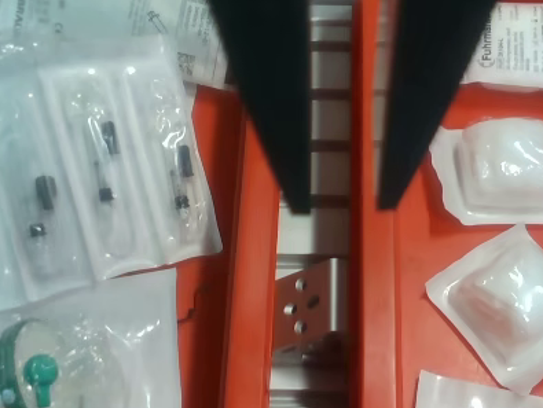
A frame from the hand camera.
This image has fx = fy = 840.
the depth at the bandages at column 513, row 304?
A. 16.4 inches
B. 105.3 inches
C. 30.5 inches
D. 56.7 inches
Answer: A
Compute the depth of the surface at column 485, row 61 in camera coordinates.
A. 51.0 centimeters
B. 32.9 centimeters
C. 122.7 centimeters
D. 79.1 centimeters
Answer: A
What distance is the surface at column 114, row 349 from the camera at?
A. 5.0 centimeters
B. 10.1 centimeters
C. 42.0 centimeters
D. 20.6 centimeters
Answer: C
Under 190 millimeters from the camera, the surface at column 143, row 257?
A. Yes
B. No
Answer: B
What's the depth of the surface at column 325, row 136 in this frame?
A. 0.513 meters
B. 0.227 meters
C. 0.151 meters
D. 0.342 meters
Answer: A
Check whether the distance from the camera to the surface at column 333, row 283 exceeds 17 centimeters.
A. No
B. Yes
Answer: B
